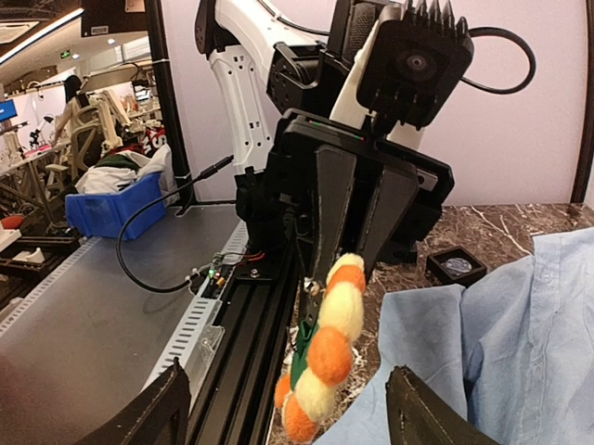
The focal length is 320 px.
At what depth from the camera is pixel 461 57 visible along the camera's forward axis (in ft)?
0.291

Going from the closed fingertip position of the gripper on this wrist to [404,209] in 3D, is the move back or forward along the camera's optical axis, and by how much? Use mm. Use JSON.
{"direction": "forward", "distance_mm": 43}

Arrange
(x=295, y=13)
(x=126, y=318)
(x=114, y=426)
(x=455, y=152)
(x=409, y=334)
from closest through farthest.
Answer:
(x=114, y=426) → (x=409, y=334) → (x=126, y=318) → (x=295, y=13) → (x=455, y=152)

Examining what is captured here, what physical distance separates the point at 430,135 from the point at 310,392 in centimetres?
64.3

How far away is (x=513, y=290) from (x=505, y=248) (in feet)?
0.969

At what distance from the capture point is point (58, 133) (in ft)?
8.372

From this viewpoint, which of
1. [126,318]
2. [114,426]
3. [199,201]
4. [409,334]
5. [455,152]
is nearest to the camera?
[114,426]

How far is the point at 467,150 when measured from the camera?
60.6 cm

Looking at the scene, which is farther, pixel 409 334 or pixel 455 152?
pixel 455 152

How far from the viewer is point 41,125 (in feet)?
9.141

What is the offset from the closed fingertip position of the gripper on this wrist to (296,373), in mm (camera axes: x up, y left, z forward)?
(-2, -2, 12)

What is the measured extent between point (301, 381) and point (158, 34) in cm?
73.7

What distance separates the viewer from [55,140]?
265.3 cm

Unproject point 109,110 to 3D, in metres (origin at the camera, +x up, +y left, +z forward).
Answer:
(0.455, 0.727, 1.091)

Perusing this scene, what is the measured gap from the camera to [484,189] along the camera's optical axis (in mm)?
637

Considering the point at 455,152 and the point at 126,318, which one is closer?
the point at 126,318

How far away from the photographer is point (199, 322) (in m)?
0.401

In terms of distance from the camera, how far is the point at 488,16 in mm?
470

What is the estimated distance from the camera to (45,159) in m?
2.707

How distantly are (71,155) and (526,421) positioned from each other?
9.897 ft

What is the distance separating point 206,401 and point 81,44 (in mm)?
5527

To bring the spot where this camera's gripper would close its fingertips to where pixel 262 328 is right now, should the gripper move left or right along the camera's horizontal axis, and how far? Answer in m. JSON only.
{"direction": "left", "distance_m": 0.034}

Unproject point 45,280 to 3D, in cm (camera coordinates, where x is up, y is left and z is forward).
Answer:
(-11.8, 50.4, 51.7)

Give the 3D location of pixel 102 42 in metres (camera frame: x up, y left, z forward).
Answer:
(2.806, 2.884, 3.788)

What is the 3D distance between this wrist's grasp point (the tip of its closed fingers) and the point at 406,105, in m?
0.112

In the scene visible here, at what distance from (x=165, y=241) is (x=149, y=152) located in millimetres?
245

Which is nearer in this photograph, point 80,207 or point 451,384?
point 451,384
